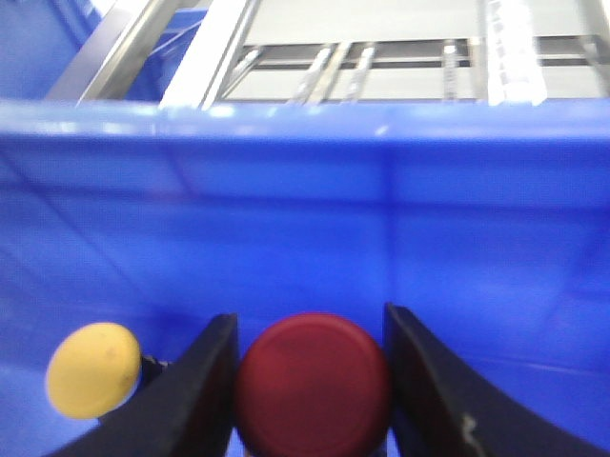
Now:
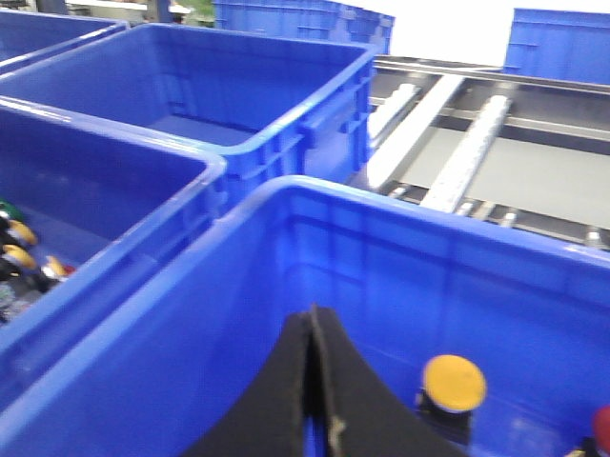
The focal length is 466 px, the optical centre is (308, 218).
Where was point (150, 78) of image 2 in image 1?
out of view
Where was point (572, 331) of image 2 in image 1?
[245, 240]
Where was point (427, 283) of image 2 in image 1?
[40, 221]
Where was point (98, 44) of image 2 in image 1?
out of view
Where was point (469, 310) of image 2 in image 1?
[119, 244]
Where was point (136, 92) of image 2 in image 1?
out of view
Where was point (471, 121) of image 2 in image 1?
out of view
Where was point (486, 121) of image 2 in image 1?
out of view
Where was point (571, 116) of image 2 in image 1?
out of view
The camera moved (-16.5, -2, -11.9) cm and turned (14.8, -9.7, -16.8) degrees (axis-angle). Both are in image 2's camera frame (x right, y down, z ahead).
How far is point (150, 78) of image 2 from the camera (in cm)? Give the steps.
Same point in image 1: out of view, so can't triangulate
Depth ≈ 72.6 cm
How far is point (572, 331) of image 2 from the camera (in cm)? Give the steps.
Same point in image 1: (245, 240)
Lens distortion: small
Without the rotation = (245, 240) rotated by (-14.8, 9.7, 16.8) degrees = (301, 354)
Disparity in x = 301 − 572 = -271 px
Pixels from centre = 301 − 308 = -7 px
Depth = (focal length × move right − pixels from centre × move ahead) ÷ disparity = (466 × (-16.5) − (-7) × (-11.9)) ÷ (-271) = (-7689 − 83.3) ÷ (-271) = -7772.3 ÷ (-271) = 28.7 cm
